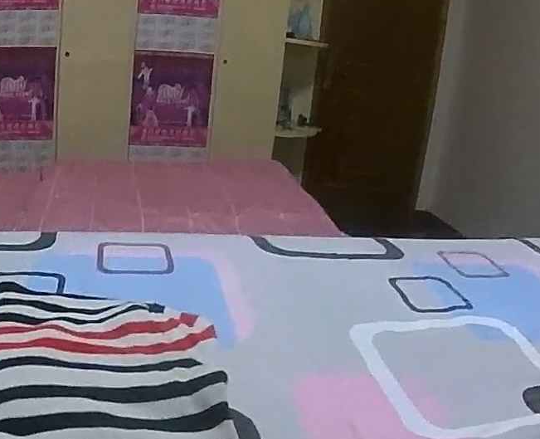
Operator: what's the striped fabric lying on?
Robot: the sheet with rounded-square patterns
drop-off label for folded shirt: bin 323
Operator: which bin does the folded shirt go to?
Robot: bin 323
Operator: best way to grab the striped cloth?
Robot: pinch a fold, lift gently
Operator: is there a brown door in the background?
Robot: yes
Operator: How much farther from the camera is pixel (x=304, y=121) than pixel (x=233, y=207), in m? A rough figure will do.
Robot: 1.7 m
